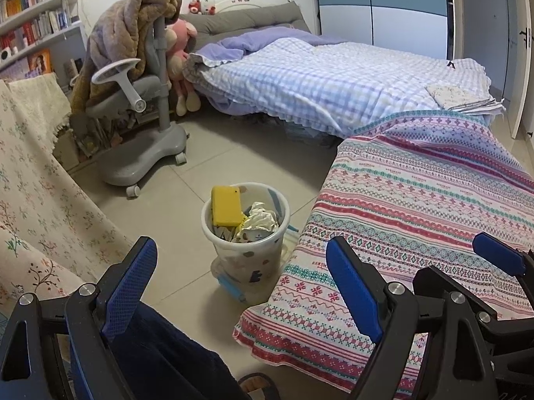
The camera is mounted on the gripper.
| depth reading for the yellow sponge (cm) | 51 |
| the yellow sponge aperture needed (cm) | 6 |
| closest to lens, the white trash bin or the beige floral cloth | beige floral cloth |
